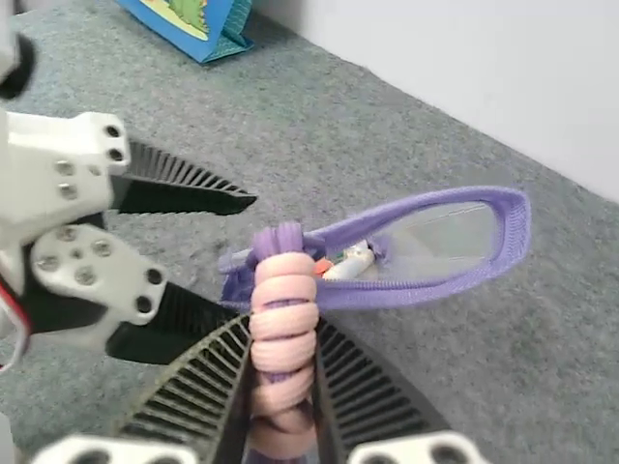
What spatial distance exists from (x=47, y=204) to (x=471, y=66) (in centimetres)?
45.6

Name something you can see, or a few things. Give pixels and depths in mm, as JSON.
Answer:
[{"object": "pink coil", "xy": [282, 280], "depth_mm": 103}]

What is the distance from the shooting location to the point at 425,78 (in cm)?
51.5

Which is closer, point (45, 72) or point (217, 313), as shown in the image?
point (217, 313)

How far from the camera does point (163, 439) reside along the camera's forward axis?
0.244ft

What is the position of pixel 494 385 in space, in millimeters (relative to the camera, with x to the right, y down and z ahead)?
(127, 111, 317)

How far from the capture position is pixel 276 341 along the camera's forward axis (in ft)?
0.340

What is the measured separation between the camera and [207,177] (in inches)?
7.56

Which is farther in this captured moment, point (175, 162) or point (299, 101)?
point (299, 101)

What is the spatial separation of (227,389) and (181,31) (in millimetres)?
535

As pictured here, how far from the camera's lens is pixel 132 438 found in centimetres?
7.4

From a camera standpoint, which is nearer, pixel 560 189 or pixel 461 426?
pixel 461 426

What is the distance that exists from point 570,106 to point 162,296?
1.432 ft

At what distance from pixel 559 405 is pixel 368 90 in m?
0.385

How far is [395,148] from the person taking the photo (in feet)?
1.545

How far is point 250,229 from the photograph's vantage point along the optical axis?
0.381m

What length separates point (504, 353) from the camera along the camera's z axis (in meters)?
0.334

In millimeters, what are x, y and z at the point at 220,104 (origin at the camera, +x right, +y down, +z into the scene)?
(-110, -142, 484)
